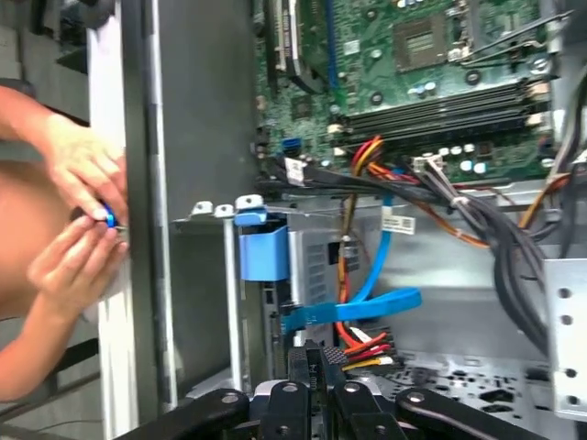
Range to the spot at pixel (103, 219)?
Roughly 434 mm.

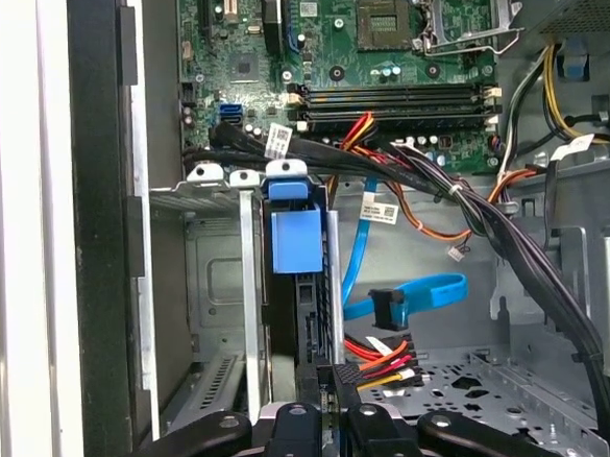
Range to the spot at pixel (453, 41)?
Roughly 313 mm.

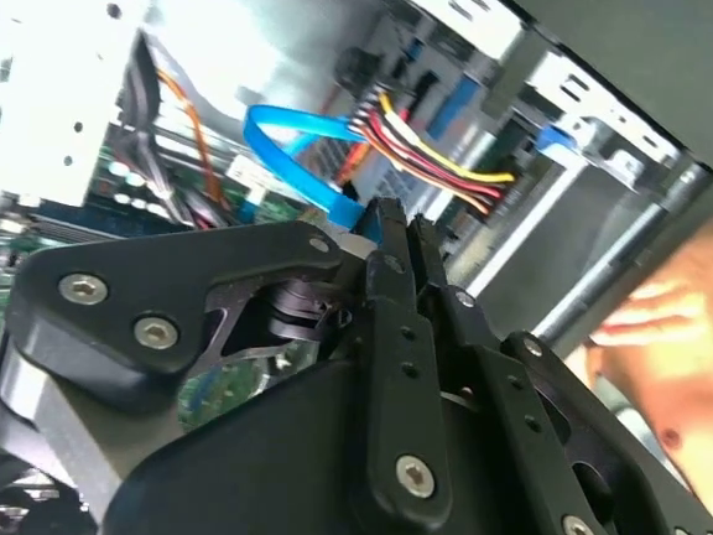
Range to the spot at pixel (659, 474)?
Roughly 89 mm.

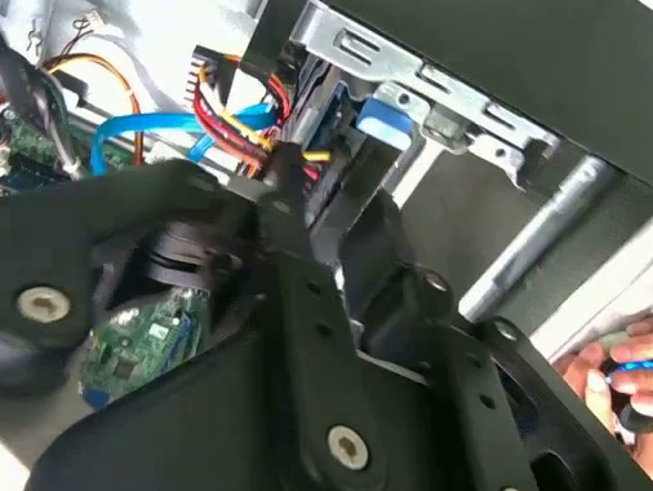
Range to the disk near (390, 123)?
Roughly 153 mm.

